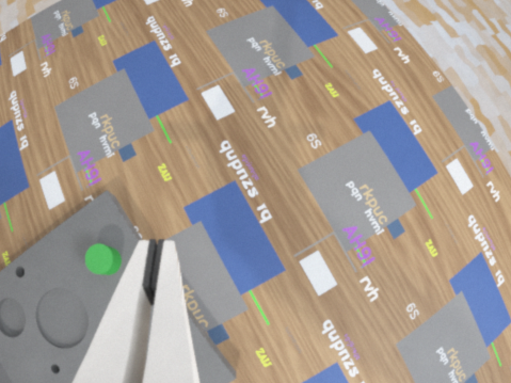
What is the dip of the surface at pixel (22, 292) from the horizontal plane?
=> Approx. 0°
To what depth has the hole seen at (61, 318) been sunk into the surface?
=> Approx. 4 millimeters
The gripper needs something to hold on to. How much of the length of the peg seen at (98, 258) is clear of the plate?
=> Approx. 19 millimeters
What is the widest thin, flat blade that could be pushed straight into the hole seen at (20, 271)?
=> Approx. 10 millimeters
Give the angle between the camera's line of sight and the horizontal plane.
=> Approx. 75°
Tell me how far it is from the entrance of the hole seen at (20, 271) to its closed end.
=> Approx. 11 millimeters
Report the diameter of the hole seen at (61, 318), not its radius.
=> Approx. 49 millimeters
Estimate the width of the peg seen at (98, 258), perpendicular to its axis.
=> Approx. 22 millimeters
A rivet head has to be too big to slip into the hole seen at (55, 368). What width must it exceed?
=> Approx. 8 millimeters
